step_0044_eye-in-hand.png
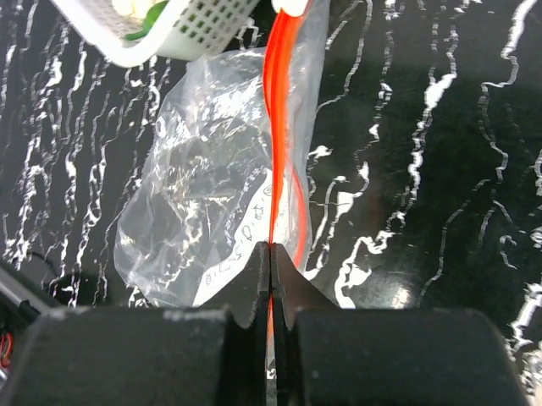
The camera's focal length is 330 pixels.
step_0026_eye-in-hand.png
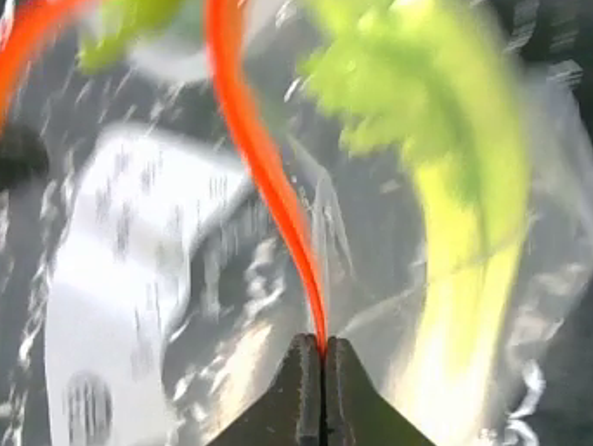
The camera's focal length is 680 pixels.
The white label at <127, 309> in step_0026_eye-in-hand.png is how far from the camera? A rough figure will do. About 47 centimetres.
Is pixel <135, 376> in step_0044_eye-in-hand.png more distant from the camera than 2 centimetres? Yes.
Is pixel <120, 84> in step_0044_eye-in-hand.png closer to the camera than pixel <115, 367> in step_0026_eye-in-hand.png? Yes.
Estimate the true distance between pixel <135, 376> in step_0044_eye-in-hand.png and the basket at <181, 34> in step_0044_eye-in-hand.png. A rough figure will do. About 28 centimetres.
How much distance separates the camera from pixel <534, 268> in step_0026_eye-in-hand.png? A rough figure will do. About 40 centimetres.
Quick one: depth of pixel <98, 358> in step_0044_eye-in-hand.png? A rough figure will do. About 3 centimetres.
